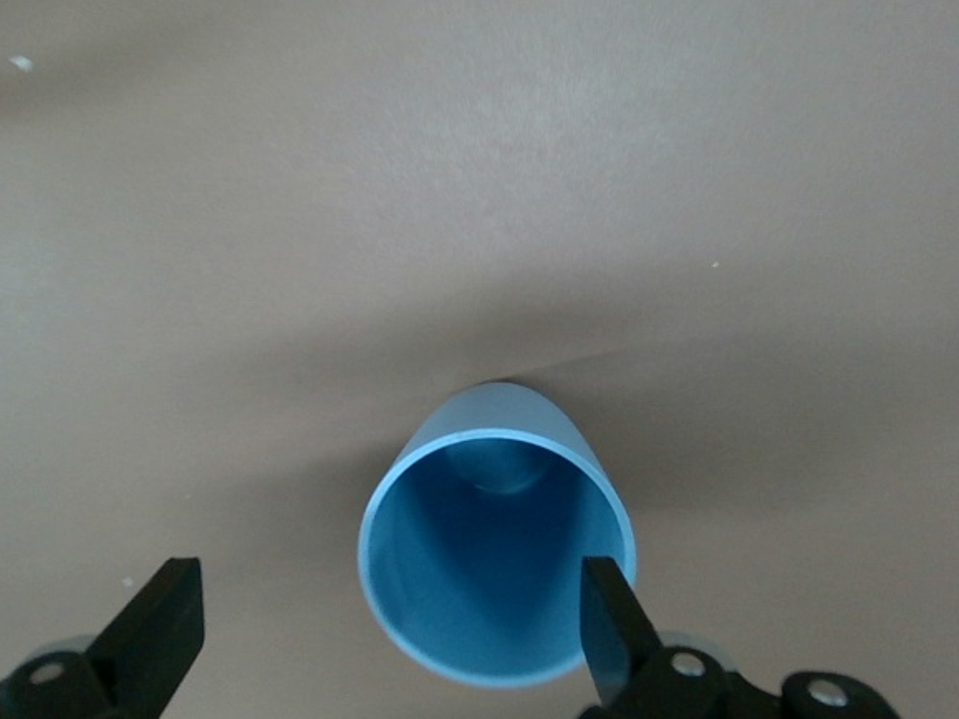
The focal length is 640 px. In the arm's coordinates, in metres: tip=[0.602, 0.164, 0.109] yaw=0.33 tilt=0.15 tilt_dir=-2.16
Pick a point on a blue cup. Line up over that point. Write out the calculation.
Blue cup: at (486, 516)
Where the gripper would land: (445, 415)
Gap right in the image ≈ 0.019 m
Gap up in the image ≈ -0.041 m
Image right, in the arm's axes = (cos(yaw), sin(yaw)) = (cos(0.33), sin(0.33)) = (0.946, 0.324)
Image up, in the arm's axes = (-sin(yaw), cos(yaw)) = (-0.324, 0.946)
Move = gap right * image right + gap up * image up = 0.019 * (0.946, 0.324) + (-0.041) * (-0.324, 0.946) = (0.031, -0.033) m
New position = tip + move = (0.602, 0.164) + (0.031, -0.033) = (0.633, 0.131) m
Distance to move = sqrt(0.031^2 + (-0.033)^2) = 0.045 m
Already lined up (within 0.02 m)? 0.045 >= 0.02, so no
